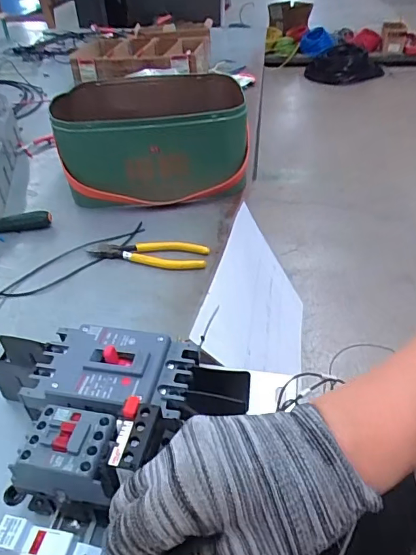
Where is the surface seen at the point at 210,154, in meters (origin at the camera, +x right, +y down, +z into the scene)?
(0.004, -0.188, 0.677)

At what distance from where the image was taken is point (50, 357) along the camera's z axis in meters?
0.384

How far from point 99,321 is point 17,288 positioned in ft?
0.429

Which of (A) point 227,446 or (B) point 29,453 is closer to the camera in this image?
(A) point 227,446

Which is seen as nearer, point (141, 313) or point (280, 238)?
point (141, 313)

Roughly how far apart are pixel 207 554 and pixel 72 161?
57.0 centimetres

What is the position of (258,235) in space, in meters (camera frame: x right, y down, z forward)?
(0.079, -0.065, 0.689)

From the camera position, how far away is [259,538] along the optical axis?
0.633 ft

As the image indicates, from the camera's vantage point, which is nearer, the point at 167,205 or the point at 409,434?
the point at 409,434

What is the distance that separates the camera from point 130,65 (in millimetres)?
1086

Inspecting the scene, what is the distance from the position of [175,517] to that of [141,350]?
0.189 metres

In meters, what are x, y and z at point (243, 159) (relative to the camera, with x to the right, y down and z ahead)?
(0.057, -0.190, 0.717)

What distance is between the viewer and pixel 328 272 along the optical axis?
1567 mm

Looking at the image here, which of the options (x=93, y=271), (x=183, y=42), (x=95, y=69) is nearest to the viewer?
(x=93, y=271)

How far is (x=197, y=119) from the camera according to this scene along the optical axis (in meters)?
0.631

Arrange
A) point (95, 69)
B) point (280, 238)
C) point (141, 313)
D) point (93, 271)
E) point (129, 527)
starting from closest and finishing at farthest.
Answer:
point (129, 527) < point (141, 313) < point (93, 271) < point (95, 69) < point (280, 238)

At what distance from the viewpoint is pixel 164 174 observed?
2.225ft

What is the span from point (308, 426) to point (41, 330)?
1.201 ft

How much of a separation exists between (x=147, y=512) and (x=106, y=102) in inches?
29.44

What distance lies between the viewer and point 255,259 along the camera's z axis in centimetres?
64.2

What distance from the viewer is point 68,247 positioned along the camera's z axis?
623 mm

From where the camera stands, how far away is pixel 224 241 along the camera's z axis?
620 millimetres

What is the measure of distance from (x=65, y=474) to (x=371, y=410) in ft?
0.631
